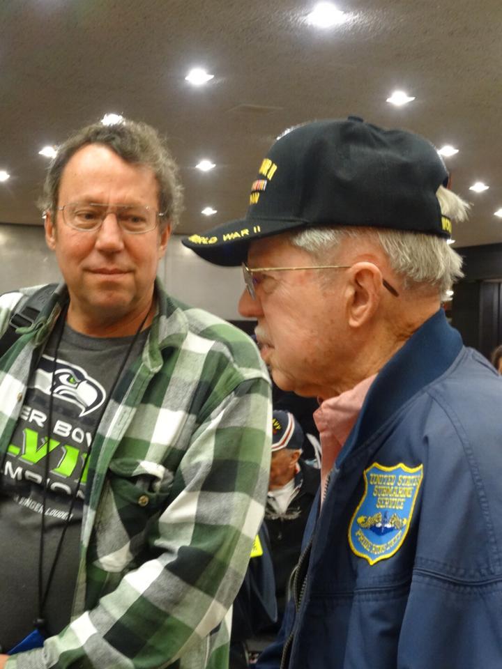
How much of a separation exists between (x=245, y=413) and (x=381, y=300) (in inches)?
24.2

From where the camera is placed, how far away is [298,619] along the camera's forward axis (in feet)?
3.41

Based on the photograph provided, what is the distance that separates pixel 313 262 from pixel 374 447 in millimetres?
301

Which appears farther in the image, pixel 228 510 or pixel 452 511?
pixel 228 510

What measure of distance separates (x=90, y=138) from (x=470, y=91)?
594 cm

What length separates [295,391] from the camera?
4.17ft

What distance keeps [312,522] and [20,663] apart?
2.38 feet

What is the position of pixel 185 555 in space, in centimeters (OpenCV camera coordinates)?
(-13, 45, 153)

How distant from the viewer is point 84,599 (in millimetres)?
1590

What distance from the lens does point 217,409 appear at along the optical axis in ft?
5.36

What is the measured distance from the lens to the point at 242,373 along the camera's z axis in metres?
1.67

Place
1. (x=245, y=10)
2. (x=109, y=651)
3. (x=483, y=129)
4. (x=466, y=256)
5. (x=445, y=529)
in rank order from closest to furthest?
(x=445, y=529)
(x=109, y=651)
(x=245, y=10)
(x=483, y=129)
(x=466, y=256)

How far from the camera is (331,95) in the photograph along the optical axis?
7129 millimetres

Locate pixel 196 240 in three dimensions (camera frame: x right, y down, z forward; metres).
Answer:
(-0.10, -0.17, 1.35)

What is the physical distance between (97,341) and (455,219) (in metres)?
0.94

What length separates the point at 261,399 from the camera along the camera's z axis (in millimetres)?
1672

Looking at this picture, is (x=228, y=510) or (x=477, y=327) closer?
(x=228, y=510)

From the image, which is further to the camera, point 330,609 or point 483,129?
point 483,129

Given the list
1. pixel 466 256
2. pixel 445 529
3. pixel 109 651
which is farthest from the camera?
pixel 466 256

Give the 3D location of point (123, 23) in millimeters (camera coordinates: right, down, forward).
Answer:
(-968, -2355, 5633)

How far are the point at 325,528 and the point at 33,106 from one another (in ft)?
24.3

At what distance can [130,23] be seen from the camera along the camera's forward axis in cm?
563

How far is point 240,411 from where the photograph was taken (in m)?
1.64
